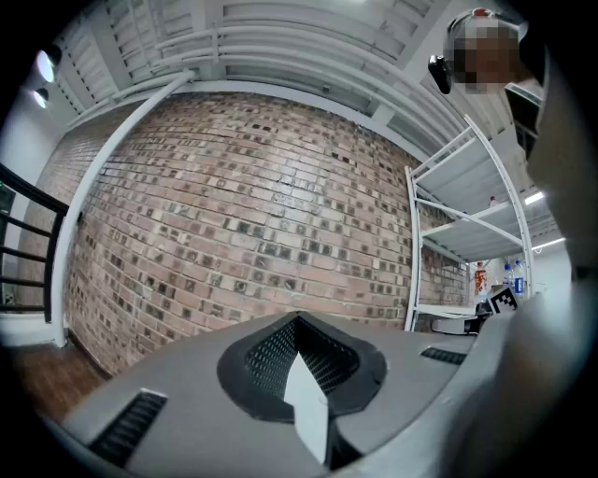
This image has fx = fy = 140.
What depth does the camera see the spot at pixel x=294, y=126 at?
81.9 centimeters
Is the spot at pixel x=276, y=236 less than 32 centimeters from the camera? Answer yes or no.
no
Say whether the spot at pixel x=199, y=284 is located less than 80 centimeters from the camera that shot this. Answer yes or no.
yes
the camera and the spot at pixel x=212, y=155 more than 100 centimeters apart? Answer yes or no.
no
Give me the depth of the spot at pixel x=320, y=288.
59.3 centimeters
